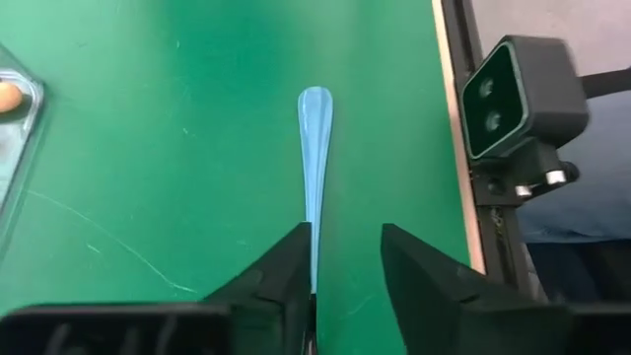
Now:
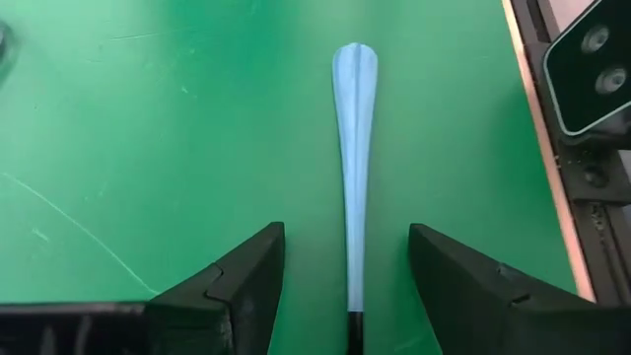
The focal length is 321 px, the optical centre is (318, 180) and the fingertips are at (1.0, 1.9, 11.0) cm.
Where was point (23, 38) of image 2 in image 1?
[58, 93]
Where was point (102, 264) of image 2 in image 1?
[137, 268]
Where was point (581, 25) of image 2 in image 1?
[478, 76]
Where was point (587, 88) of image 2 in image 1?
[481, 124]
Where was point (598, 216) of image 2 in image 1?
[499, 216]
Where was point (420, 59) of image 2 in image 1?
[372, 91]
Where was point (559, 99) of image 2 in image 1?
[468, 129]
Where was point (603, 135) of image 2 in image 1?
[493, 159]
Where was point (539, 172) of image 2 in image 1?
[454, 183]
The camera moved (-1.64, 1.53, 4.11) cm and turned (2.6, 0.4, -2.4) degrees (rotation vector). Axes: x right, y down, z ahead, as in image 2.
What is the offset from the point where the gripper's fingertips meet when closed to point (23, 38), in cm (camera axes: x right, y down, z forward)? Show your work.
Same point in image 1: (58, 93)
Lens distortion: small
Without the rotation = (58, 93) rotated by (-2.6, -0.4, 2.4) degrees = (61, 97)
Shift in y = 97 - 38 = 59 px
Pixels from centre = 97 - 180 = -83 px
Depth = (focal length * move down - pixels from centre * move ahead) / shift = (321 * 1.53 - (-83) * 4.11) / 59 = (491.13 - (-341.13)) / 59 = 832.26 / 59 = 14.1 cm
Right of the camera ≈ -13.1 cm
Down from the camera ≈ -6.3 cm
From the fingertips = (right, down, depth) - fingertips = (-13.1, -6.3, 14.1) - (1.0, 1.9, 11.0) = (-14.1, -8.2, 3.1) cm
Between the fingers? no
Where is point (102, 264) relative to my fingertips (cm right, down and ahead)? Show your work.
Same point in image 1: (137, 268)
Lens distortion: small
Without the rotation = (137, 268) rotated by (-2.6, -0.4, 2.4) degrees = (128, 276)
Shift in x = 128 - 102 = 26 px
Pixels from centre = 128 - 318 = -190 px
Depth = (focal length * move right - pixels from centre * move ahead) / shift = (321 * (-1.64) - (-190) * 4.11) / 26 = (-526.44 - (-780.9)) / 26 = 254.46 / 26 = 9.8 cm
Right of the camera = (x - centre x) * depth / focal length = (102 - 318) * 9.8 / 321 = -6.6 cm
Down from the camera = (y - centre y) * depth / focal length = (264 - 180) * 9.8 / 321 = 2.6 cm
From the fingertips = (right, down, depth) - fingertips = (-6.6, 2.6, 9.8) - (1.0, 1.9, 11.0) = (-7.6, 0.7, -1.2) cm
Between the fingers? no
